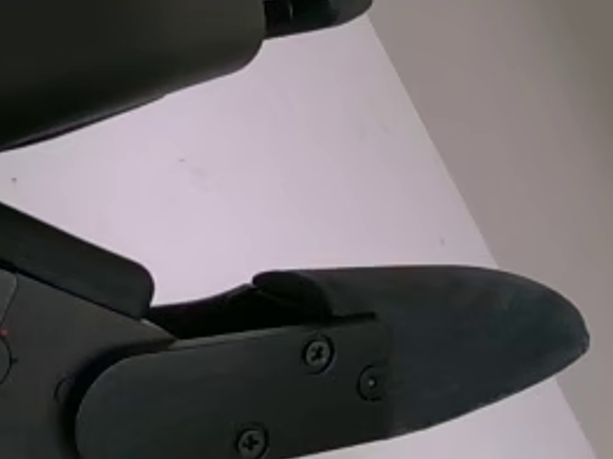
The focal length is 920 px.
(1) Depth of the spot at pixel <426, 125> from the viewer, in inches?
Solution: 23.8 inches
(2) Depth of the spot at pixel <424, 122> from the viewer, in inches?
Solution: 23.8 inches
(3) Depth of the spot at pixel <611, 45> from the viewer, in inches?
Solution: 23.0 inches
(4) Depth of the spot at pixel <438, 240> from the viewer, in inches?
Solution: 21.5 inches
(5) Depth of the spot at pixel <506, 443> from the viewer, in inches?
Solution: 20.0 inches
(6) Depth of the spot at pixel <560, 254> from the viewer, in inches?
Solution: 24.0 inches
